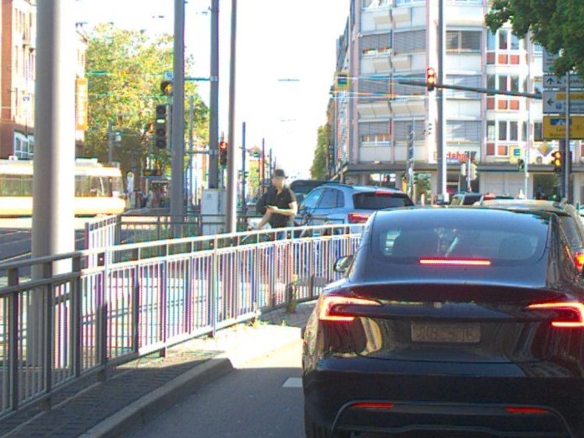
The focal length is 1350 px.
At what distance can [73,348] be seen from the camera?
9280mm

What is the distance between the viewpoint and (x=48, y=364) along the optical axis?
28.5ft

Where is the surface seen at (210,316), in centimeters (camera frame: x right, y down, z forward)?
(-75, 87, 1275)

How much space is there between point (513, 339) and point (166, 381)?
140 inches

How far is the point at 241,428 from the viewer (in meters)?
8.88

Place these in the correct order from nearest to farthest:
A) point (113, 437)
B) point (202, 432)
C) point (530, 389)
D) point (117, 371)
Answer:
point (530, 389)
point (113, 437)
point (202, 432)
point (117, 371)

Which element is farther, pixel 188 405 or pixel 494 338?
pixel 188 405

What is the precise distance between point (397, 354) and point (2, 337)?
7.25 feet

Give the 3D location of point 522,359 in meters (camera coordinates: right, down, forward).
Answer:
(1.24, 0.72, 7.23)

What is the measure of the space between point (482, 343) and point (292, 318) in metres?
7.50

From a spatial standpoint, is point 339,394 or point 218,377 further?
point 218,377

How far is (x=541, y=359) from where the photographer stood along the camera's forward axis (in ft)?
24.0

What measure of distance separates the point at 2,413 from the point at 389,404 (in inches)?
88.5

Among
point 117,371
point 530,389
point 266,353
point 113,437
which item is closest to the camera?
point 530,389

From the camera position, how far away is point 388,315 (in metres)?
7.50

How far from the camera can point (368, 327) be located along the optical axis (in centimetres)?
747

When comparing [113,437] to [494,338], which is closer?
[494,338]

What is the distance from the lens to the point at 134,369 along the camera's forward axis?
10.7 metres

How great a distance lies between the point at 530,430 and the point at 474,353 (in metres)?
0.50

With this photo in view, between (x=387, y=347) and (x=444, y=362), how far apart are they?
32 cm

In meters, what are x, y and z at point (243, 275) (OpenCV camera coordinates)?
(-0.48, 0.54, 13.70)

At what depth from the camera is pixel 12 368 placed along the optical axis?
7.97 meters

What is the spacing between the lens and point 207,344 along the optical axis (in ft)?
40.6
